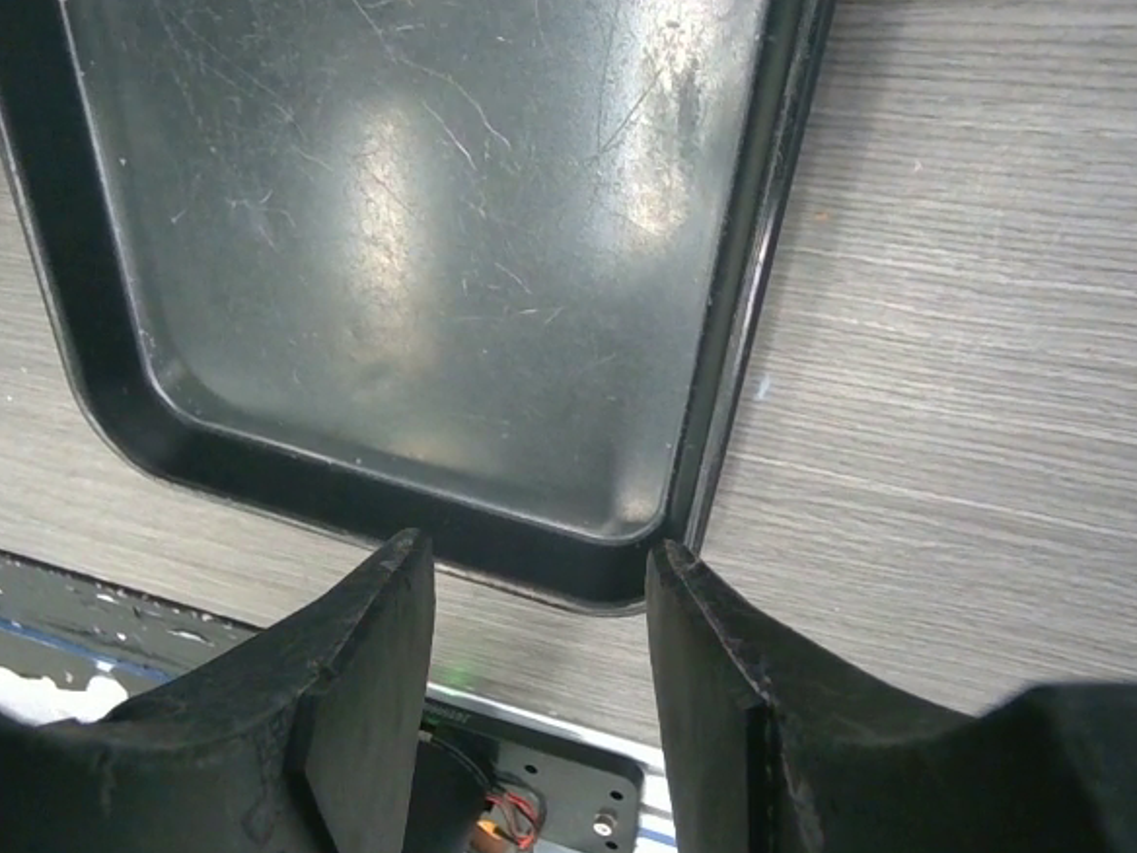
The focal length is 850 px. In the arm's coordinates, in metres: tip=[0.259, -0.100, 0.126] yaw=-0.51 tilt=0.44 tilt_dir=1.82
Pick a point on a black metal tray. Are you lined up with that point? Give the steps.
Black metal tray: pixel (402, 193)
Where the gripper would land: (667, 307)
Gap right in the image ≈ -0.084 m
Gap up in the image ≈ 0.027 m
Image right, in the arm's axes = (cos(yaw), sin(yaw)) = (cos(-0.51), sin(-0.51)) = (0.873, -0.488)
Image up, in the arm's axes = (-sin(yaw), cos(yaw)) = (0.488, 0.873)
Move = gap right × image right + gap up × image up = -0.084 × (0.873, -0.488) + 0.027 × (0.488, 0.873) = (-0.060, 0.065) m
New position = tip + move = (0.259, -0.100) + (-0.060, 0.065) = (0.199, -0.035) m
Distance to move = √((-0.060)² + 0.065²) = 0.088 m
Lined up (within 0.02 m)? 0.088 ≥ 0.02, so no
